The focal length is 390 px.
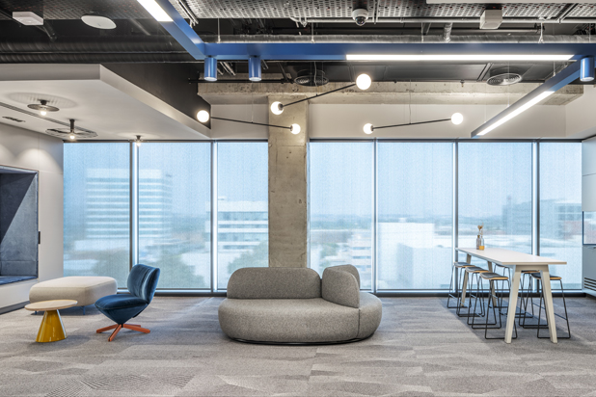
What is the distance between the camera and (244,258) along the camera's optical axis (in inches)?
287

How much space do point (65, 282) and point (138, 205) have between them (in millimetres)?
1933

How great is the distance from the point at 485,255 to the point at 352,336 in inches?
86.8

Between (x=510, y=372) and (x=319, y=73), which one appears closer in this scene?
(x=510, y=372)

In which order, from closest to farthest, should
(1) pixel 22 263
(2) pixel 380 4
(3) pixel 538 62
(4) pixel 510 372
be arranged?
(2) pixel 380 4 < (4) pixel 510 372 < (3) pixel 538 62 < (1) pixel 22 263

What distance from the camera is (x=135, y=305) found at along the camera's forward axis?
4.73m

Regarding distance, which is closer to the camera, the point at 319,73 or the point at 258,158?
the point at 319,73

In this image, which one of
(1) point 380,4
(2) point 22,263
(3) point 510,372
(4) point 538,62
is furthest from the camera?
(2) point 22,263

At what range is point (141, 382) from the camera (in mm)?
3455

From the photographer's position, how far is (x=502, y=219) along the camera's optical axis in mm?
7156

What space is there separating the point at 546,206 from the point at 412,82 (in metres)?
3.39

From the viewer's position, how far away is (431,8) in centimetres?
306

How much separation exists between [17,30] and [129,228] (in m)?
3.92

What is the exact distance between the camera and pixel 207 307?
6215 mm

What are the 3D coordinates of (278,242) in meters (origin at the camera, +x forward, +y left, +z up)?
(6.72, 0.34, -0.75)

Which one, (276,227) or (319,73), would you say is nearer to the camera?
(319,73)

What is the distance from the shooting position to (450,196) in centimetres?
719

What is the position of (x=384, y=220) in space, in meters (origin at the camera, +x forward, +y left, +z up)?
(7.21, -1.59, -0.40)

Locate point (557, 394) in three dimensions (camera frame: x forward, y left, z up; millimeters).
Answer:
(3197, -2120, -1601)

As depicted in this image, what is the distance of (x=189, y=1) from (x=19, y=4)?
1489 mm

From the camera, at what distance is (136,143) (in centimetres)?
654

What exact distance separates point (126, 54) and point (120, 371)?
10.1 feet

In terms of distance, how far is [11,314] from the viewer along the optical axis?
5.84 m
